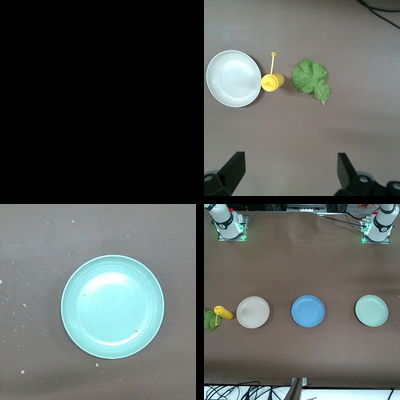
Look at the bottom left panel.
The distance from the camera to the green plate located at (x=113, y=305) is 59.1 centimetres.
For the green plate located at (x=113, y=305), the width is 19.9 centimetres.
